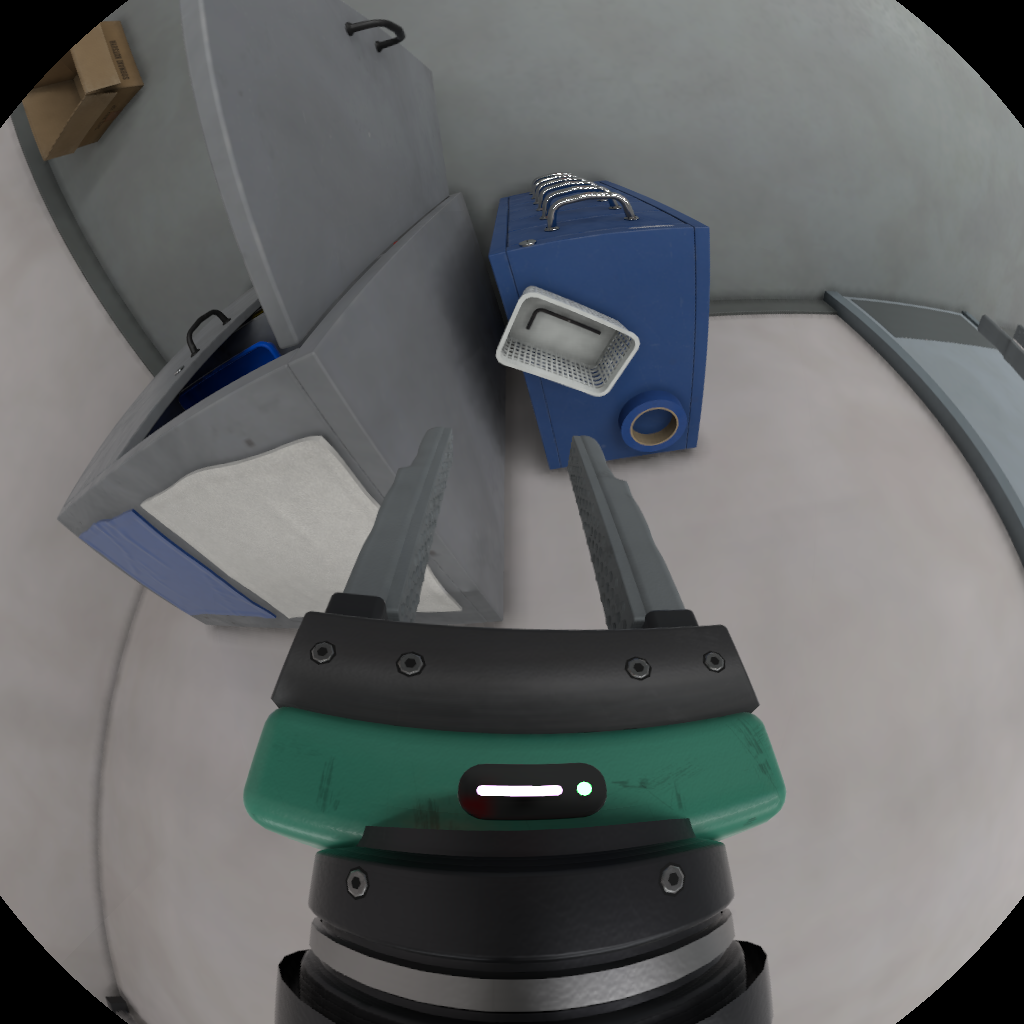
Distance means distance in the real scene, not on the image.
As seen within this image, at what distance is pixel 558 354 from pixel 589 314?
0.353 feet

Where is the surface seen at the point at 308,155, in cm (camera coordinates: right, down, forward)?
(-15.8, -27.7, 17.7)

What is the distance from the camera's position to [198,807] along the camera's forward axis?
1.432 ft

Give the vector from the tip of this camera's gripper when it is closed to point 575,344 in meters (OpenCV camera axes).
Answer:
(0.088, -0.203, 0.326)

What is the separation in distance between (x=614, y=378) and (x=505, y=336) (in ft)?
0.501

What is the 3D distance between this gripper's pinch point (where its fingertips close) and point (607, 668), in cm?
12.1

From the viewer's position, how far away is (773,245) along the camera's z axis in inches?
30.40

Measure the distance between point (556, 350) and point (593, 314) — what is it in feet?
0.298

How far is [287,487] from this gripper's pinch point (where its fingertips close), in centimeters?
23.8

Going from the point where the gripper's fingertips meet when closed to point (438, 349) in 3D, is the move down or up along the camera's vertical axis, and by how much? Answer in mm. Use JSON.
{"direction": "up", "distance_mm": 172}

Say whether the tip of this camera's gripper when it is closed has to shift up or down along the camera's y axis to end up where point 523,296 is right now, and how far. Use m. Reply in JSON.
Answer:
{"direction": "up", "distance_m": 0.212}

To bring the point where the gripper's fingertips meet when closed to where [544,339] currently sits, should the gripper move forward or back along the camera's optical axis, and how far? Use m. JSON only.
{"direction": "forward", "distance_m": 0.321}

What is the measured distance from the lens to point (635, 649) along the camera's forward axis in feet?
0.201

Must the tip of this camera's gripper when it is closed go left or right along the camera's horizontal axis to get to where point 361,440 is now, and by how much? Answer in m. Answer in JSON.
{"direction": "left", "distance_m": 0.110}

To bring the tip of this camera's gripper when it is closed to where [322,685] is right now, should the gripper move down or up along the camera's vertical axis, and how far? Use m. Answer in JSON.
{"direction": "down", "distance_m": 0.054}

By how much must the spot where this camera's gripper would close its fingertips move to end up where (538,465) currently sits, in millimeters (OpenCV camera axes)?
(51, -62, 571)

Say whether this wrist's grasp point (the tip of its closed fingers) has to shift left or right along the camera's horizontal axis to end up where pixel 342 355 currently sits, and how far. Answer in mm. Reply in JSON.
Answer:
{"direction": "left", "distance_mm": 117}

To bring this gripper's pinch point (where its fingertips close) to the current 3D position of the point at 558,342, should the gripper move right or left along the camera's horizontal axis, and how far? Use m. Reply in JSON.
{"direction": "right", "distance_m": 0.064}

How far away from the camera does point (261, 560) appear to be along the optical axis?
0.409m

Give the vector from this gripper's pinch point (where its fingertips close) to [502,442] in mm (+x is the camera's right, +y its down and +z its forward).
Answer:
(-18, -109, 583)
